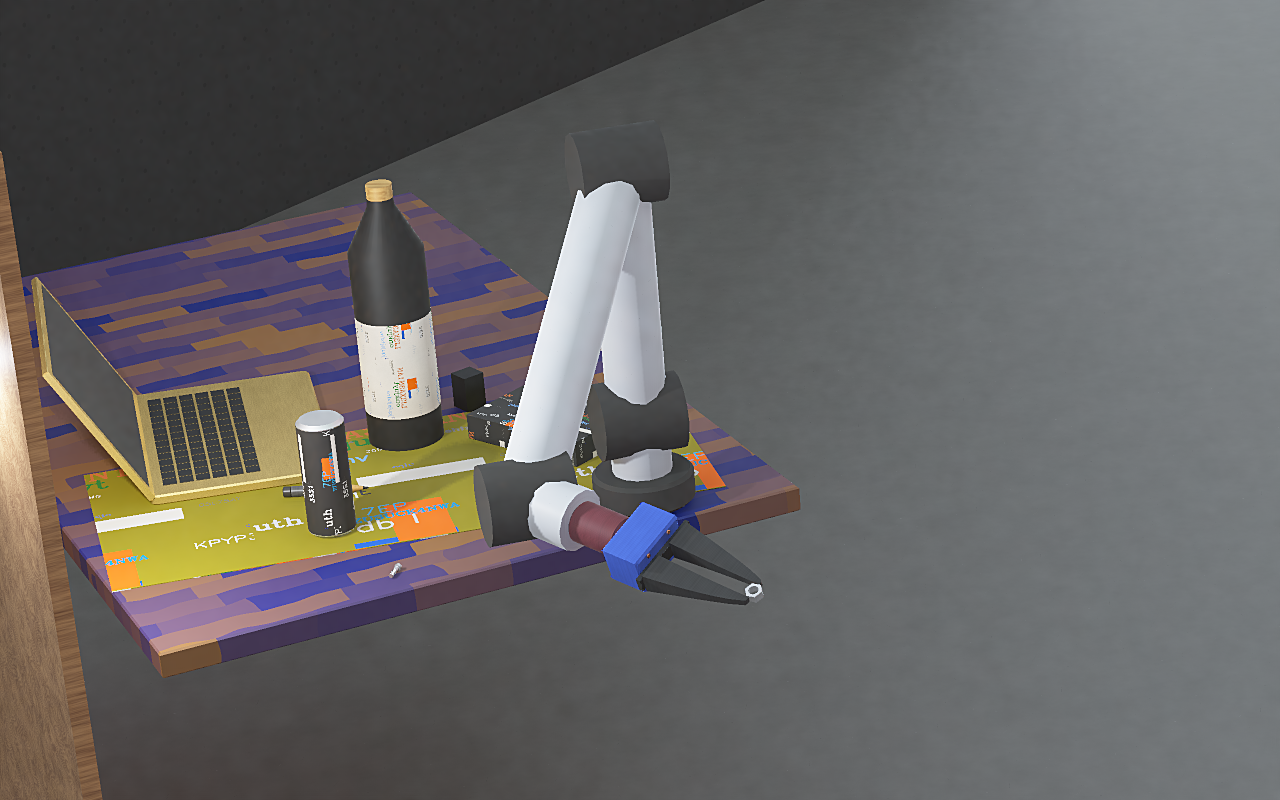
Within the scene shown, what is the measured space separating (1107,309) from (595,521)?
277.5 centimetres

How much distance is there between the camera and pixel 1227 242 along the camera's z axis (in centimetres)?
643.2

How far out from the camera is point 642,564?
350.7 centimetres

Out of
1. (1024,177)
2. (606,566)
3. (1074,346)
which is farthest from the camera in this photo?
(1024,177)

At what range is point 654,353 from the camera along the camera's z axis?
381.3 cm

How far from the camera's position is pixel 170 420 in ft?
13.73

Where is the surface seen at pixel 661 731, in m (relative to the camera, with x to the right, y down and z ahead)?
(0.030, 0.456, 4.867)

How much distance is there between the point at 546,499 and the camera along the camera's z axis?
357.4 cm

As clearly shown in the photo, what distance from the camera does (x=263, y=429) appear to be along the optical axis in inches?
162.93

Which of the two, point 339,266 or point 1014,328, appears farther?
point 1014,328

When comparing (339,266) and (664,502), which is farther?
(339,266)

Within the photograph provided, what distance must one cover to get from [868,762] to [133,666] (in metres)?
1.14

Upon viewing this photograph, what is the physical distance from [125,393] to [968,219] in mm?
2750

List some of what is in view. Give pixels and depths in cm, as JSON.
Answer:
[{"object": "laptop", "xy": [177, 423], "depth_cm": 417.3}, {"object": "block", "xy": [468, 389], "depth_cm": 416.1}]

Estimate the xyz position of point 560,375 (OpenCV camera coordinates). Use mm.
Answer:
(-82, -25, 3637)

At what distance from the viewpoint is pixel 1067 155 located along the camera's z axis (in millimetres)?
6940

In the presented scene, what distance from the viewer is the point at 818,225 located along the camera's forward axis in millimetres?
6683

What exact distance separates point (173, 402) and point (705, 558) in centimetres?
97.4
